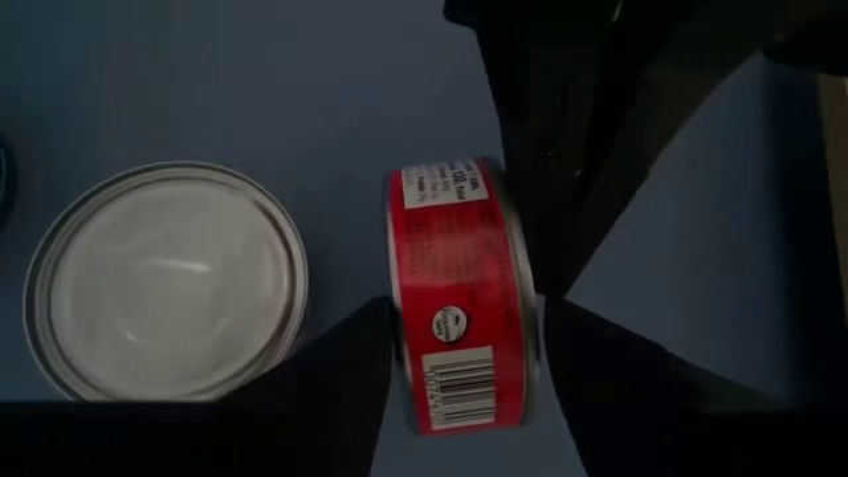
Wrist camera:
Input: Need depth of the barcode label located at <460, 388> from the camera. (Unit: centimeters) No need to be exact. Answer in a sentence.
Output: I'd estimate 10cm.
